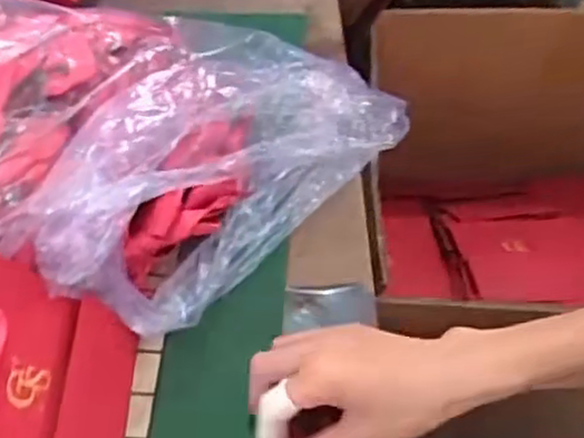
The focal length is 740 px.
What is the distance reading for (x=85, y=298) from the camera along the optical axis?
0.481 meters

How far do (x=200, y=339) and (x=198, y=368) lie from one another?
0.076ft

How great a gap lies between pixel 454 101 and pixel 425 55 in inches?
3.22

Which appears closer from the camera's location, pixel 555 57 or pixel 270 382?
pixel 270 382

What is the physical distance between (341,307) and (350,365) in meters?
0.110

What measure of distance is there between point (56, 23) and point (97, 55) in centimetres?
4.7

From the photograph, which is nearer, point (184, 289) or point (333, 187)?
point (184, 289)

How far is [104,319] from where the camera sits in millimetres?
490

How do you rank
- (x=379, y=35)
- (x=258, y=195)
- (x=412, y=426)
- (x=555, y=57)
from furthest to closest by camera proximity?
(x=555, y=57) > (x=379, y=35) > (x=258, y=195) > (x=412, y=426)

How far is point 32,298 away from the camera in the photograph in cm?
45.1

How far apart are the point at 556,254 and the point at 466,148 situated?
17.0 centimetres

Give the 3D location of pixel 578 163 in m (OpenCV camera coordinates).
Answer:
(0.369, -0.073, 0.995)

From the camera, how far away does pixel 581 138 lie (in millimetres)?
982

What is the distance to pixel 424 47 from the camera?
2.883 feet

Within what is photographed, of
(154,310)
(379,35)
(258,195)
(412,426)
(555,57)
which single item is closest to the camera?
(412,426)

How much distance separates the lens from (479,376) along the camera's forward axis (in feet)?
1.454

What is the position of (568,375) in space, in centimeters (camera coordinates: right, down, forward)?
(16.2, 9.2, 45.6)

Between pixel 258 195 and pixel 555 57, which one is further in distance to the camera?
pixel 555 57

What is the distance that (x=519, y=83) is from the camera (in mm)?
939

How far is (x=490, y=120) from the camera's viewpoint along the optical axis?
3.152ft

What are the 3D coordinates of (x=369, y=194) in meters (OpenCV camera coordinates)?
(0.064, -0.021, 0.631)

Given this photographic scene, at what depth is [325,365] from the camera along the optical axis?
0.454m

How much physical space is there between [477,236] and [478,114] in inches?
6.13
